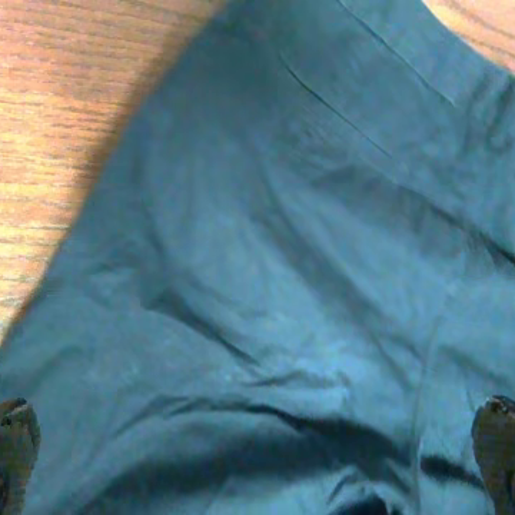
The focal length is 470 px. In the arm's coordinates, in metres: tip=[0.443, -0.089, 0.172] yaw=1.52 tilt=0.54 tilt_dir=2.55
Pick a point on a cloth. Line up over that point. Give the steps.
Cloth: at (355, 258)
Going straight down, the gripper lands at: (164, 318)
Error right in the picture ~ 0.120 m
Error up in the picture ~ 0.035 m
Picture right, in the arm's axes = (cos(yaw), sin(yaw)) = (cos(1.52), sin(1.52)) = (0.051, 0.999)
Picture up, in the arm's axes = (-sin(yaw), cos(yaw)) = (-0.999, 0.051)
Move = error right * picture right + error up * picture up = 0.120 * (0.051, 0.999) + 0.035 * (-0.999, 0.051) = (-0.029, 0.122) m
New position = tip + move = (0.443, -0.089) + (-0.029, 0.122) = (0.414, 0.033) m
Distance to move = sqrt((-0.029)**2 + 0.122**2) = 0.125 m
Lined up before moving (within 0.02 m)? 0.125 >= 0.02, so no
